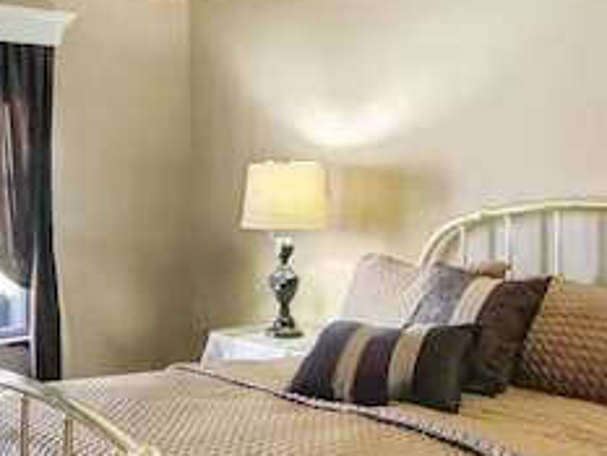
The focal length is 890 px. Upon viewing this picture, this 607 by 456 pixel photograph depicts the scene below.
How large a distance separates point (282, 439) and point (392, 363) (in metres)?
0.53

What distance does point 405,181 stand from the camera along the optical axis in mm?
3841

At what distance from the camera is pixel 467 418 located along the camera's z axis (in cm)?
246

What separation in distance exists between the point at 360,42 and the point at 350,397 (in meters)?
1.90

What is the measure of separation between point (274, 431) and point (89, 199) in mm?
2531

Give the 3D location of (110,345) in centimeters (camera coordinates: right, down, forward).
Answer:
(-101, 61, 461)

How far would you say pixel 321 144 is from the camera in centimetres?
418

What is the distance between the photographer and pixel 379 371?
258 centimetres

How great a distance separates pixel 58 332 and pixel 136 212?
78cm

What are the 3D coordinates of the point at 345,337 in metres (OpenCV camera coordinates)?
(0.11, 0.32, 2.70)

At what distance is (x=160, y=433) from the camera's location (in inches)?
84.0

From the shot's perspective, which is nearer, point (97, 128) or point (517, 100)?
point (517, 100)

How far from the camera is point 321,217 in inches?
153

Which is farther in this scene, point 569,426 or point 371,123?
point 371,123

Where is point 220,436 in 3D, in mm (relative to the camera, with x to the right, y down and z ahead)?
(-204, 487, 2140)

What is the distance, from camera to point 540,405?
2.60m

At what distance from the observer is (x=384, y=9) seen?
387 cm

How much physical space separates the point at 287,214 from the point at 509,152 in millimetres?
919

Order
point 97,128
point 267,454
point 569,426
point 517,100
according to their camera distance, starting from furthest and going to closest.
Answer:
1. point 97,128
2. point 517,100
3. point 569,426
4. point 267,454

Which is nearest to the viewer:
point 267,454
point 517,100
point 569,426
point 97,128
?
point 267,454

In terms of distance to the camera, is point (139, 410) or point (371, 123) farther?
point (371, 123)

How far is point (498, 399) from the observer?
105 inches

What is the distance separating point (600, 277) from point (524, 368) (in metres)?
0.62
